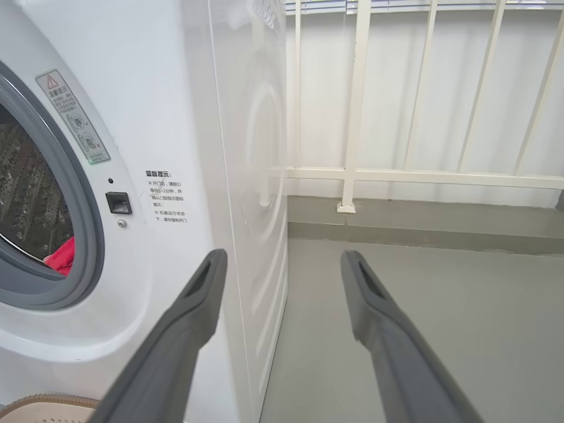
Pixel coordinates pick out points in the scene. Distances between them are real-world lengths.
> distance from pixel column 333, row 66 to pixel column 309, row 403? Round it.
It's about 113 cm.
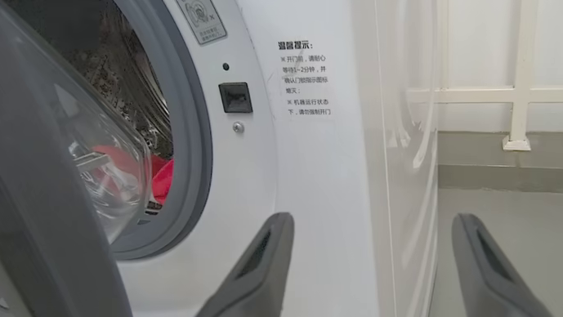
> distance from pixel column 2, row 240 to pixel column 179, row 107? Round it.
It's about 18 cm.
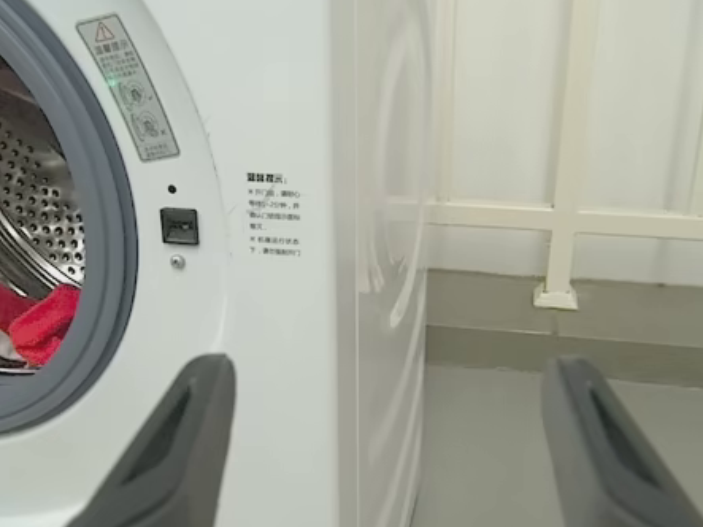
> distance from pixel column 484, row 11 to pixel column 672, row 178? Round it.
It's about 46 cm.
